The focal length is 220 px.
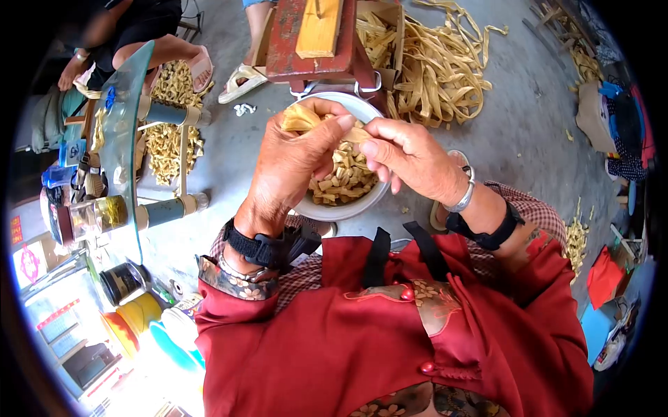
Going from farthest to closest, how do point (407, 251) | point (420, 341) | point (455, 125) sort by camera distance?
point (455, 125) > point (407, 251) > point (420, 341)

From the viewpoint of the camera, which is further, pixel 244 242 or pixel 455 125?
pixel 455 125

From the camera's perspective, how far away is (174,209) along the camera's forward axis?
0.57 meters

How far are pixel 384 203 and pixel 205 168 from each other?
0.69m

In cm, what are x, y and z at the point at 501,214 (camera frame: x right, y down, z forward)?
(18.0, 0.8, 18.2)

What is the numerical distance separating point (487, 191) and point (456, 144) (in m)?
0.50

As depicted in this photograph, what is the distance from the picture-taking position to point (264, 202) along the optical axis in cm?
18.4

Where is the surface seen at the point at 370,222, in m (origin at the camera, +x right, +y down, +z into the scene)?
(0.111, 0.050, 0.685)

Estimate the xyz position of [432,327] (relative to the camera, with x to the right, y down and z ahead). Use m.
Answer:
(0.085, 0.106, 0.154)

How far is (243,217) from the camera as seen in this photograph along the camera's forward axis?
0.19 metres

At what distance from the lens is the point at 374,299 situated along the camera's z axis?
0.20m

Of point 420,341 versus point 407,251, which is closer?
point 420,341

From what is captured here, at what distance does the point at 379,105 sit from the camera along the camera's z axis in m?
0.44

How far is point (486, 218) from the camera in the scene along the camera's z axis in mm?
185

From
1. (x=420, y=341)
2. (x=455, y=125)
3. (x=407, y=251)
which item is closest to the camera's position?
(x=420, y=341)

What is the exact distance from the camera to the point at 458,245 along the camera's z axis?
0.32 m

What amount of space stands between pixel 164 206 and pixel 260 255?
22.90 inches

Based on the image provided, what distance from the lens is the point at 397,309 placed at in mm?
188

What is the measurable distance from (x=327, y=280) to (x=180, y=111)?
0.70 metres

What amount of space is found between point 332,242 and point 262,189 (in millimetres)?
247

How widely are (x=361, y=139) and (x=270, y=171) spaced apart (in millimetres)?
91

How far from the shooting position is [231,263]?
203 millimetres
